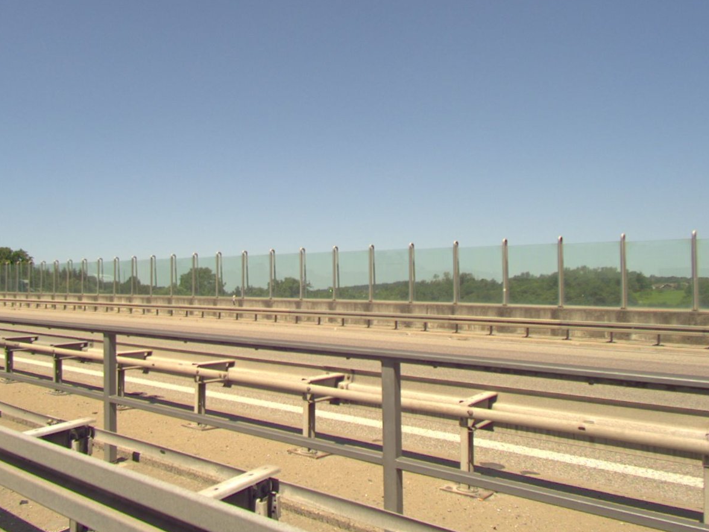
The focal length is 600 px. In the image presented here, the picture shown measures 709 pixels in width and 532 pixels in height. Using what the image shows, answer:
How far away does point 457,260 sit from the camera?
82.4 feet

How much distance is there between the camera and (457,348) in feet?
61.0

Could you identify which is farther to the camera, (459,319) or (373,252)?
(373,252)

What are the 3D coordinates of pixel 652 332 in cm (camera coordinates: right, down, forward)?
(910, 200, 2016)

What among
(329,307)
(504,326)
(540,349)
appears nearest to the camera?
(540,349)

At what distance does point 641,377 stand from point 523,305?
1147cm

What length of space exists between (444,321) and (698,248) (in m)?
8.40

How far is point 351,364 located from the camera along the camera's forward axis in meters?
12.8

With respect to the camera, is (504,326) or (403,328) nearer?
(504,326)

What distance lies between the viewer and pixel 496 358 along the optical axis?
15.4 meters

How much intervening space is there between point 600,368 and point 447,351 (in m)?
4.32

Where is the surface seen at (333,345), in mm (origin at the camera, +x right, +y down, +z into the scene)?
(-660, 2283, 17770)

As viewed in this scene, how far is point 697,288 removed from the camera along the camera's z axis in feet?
68.0

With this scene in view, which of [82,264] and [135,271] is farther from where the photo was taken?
[82,264]

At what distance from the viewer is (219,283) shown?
32.7 m

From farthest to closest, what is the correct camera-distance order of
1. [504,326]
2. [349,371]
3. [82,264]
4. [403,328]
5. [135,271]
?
[82,264] → [135,271] → [403,328] → [504,326] → [349,371]

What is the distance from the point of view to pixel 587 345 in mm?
20563

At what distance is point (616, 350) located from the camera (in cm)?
1995

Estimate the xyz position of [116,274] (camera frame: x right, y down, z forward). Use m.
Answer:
(-15.92, 0.51, 38.42)

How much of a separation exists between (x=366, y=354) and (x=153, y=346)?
5603 millimetres

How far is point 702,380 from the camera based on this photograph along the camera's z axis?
12.1 metres

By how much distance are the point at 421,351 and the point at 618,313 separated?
8566 mm

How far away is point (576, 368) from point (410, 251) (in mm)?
13061
